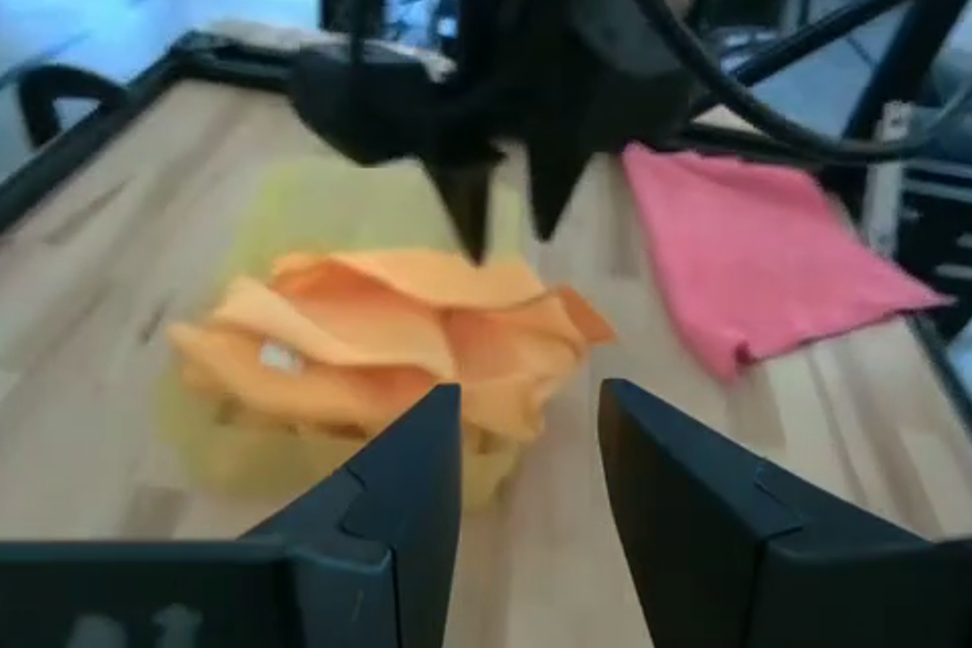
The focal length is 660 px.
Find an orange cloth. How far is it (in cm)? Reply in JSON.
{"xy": [325, 347], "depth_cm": 32.8}
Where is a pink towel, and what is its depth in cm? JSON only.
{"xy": [774, 280], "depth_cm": 56.0}
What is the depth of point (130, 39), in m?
2.760
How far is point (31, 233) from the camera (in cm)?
49.0
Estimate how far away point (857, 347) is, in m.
0.517
